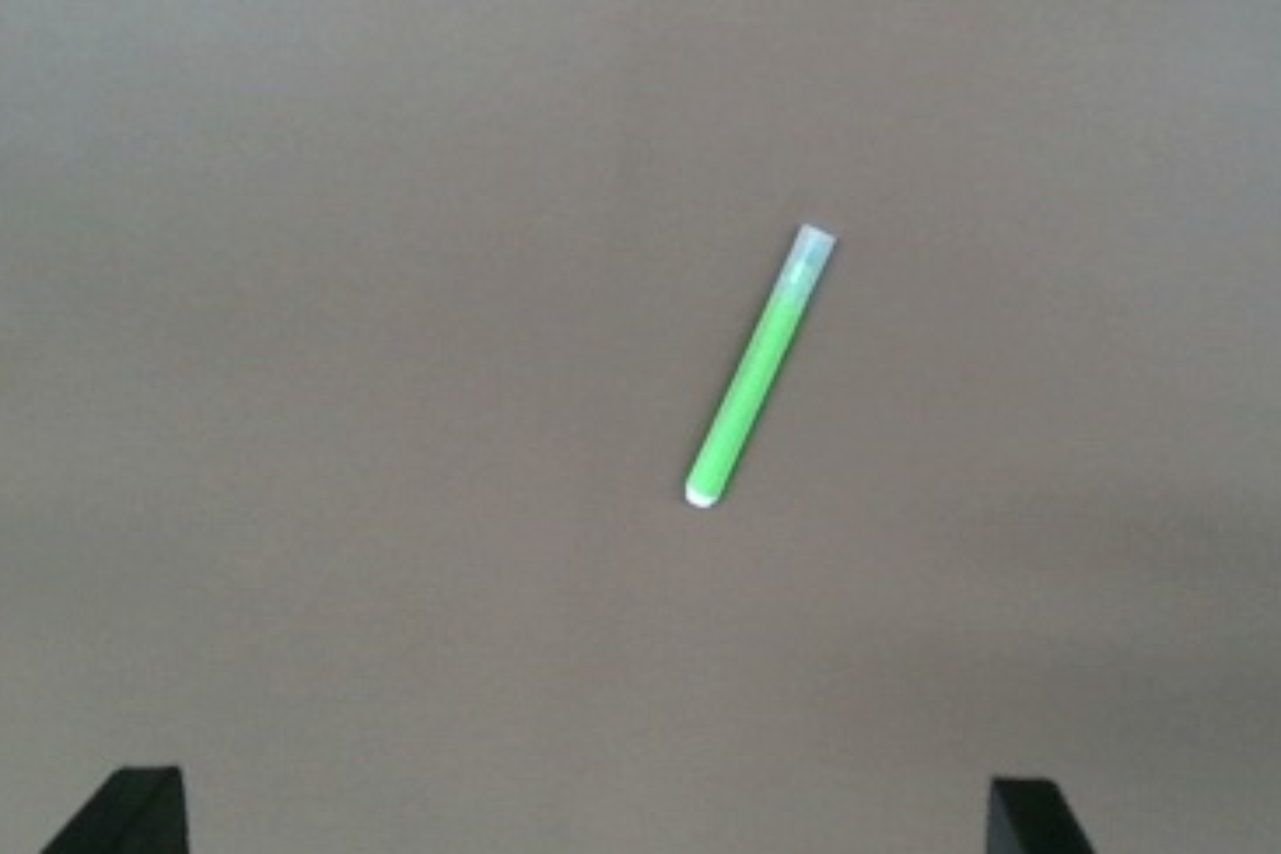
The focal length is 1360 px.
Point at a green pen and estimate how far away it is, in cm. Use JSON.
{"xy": [789, 306], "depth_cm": 58.6}
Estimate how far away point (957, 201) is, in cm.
59.0
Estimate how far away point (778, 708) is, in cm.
62.2
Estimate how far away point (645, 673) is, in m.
0.621
